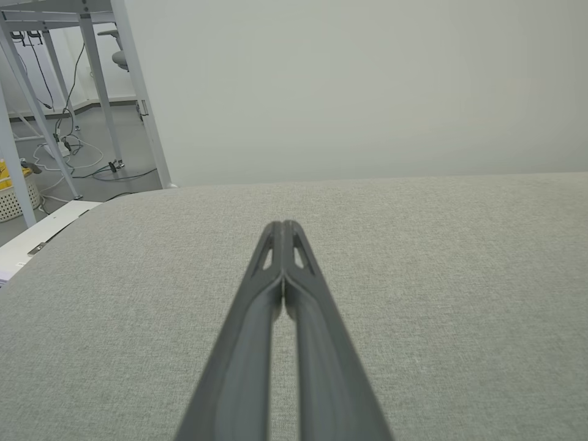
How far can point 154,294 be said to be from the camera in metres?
0.282

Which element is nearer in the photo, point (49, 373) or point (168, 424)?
point (168, 424)

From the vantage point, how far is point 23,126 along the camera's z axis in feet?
7.170

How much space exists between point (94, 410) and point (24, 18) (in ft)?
4.876

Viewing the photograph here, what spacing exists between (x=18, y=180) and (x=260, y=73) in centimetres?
89.8

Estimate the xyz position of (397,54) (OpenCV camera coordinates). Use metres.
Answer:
(0.198, -0.321, 0.574)

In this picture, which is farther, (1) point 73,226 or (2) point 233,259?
(1) point 73,226

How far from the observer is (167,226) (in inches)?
14.84

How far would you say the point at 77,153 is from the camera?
174.6 centimetres

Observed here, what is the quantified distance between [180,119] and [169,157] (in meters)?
0.105

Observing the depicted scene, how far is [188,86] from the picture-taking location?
616mm

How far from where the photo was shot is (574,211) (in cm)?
37.6

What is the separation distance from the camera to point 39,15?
101.2 cm

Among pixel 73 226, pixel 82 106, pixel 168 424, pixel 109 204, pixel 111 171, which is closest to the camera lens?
pixel 168 424

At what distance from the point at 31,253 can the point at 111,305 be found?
0.586 meters

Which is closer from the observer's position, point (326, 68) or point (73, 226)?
point (73, 226)

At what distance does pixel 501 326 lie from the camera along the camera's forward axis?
0.801 ft

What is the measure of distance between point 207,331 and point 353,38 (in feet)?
1.870

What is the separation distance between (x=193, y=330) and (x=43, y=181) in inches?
65.96

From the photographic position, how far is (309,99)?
62.6 centimetres

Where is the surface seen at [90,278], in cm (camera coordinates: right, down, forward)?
(-22.1, 6.4, 30.7)

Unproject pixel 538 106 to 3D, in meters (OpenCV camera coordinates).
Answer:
(0.499, -0.233, 0.623)

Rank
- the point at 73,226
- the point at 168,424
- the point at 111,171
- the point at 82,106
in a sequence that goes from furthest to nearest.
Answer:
the point at 82,106 → the point at 111,171 → the point at 73,226 → the point at 168,424
